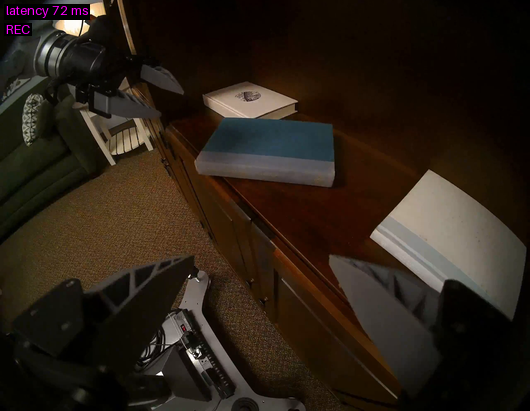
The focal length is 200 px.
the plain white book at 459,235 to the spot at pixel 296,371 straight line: 82 cm.
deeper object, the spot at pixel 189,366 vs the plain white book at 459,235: The spot at pixel 189,366.
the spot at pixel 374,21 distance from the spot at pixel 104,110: 42 cm.
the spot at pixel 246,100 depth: 51 cm.
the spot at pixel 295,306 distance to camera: 33 cm.
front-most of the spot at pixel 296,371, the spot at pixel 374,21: The spot at pixel 374,21.
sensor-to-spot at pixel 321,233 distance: 28 cm.
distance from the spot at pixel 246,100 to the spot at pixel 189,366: 92 cm.
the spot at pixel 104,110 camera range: 22 cm.
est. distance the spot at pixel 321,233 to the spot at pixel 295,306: 15 cm.
